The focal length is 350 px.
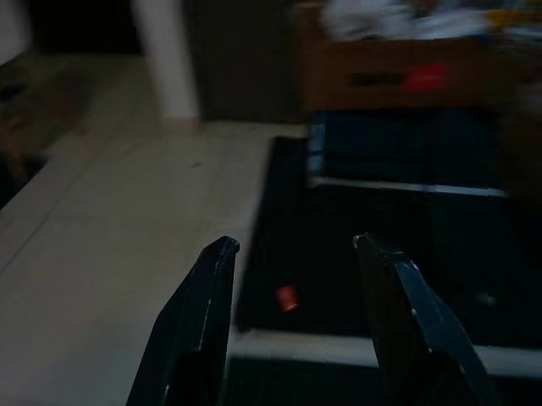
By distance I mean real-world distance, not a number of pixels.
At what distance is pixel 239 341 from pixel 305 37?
75.0 centimetres

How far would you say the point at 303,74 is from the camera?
0.882 meters

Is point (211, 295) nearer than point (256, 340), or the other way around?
point (211, 295)

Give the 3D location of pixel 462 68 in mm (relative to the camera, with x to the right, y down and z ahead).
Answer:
(451, -319, 822)

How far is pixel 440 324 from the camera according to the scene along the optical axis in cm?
6.8

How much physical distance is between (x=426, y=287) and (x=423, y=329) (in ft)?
0.053

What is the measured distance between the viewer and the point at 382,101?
861 millimetres

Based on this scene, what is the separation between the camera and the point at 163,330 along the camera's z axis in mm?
71

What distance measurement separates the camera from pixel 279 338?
84.0cm

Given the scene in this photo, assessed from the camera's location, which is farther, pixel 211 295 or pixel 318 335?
pixel 318 335

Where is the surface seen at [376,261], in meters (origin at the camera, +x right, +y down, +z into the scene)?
(0.027, 0.016, 0.091)

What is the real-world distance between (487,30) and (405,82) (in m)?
0.199

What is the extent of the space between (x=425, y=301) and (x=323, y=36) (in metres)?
0.997

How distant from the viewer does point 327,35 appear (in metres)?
0.895

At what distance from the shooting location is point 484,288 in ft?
2.937

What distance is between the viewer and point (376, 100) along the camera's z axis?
858 mm

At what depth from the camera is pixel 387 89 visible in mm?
840

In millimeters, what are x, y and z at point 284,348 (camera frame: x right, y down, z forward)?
(25, 348, 824)

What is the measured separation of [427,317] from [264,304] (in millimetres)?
868
